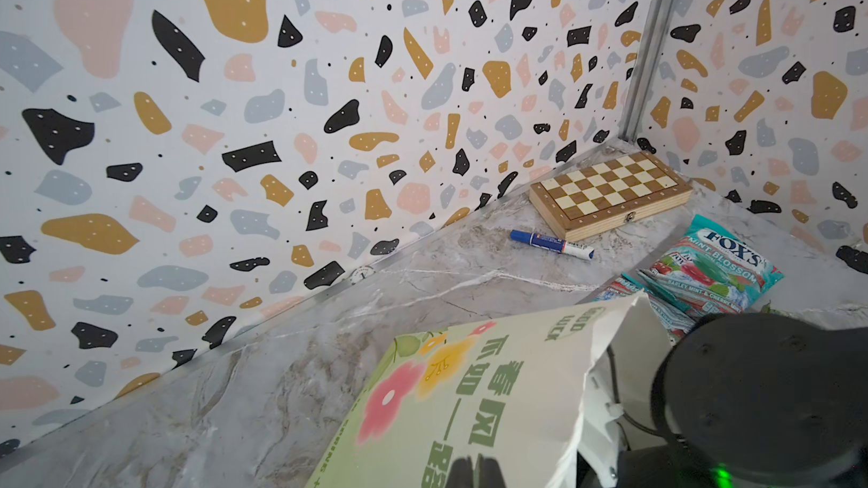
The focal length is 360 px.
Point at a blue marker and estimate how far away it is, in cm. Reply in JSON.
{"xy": [546, 242], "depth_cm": 55.1}
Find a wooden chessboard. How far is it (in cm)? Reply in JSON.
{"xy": [584, 202], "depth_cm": 58.0}
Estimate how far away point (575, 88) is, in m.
0.63
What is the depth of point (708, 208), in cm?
60.6
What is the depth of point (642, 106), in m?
0.73
